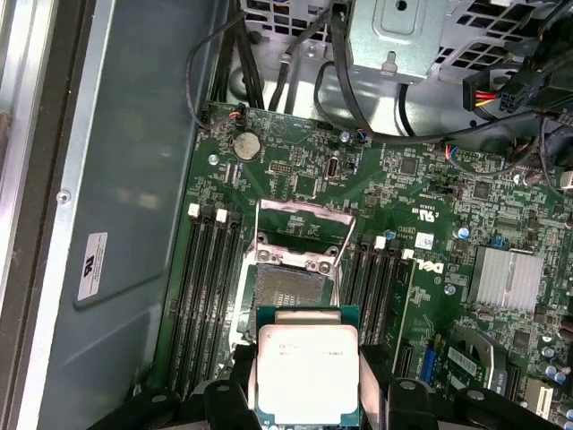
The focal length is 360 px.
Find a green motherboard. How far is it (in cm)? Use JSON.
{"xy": [408, 201], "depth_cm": 26.8}
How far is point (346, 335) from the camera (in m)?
0.148
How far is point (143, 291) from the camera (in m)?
0.229
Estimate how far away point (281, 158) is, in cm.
26.9
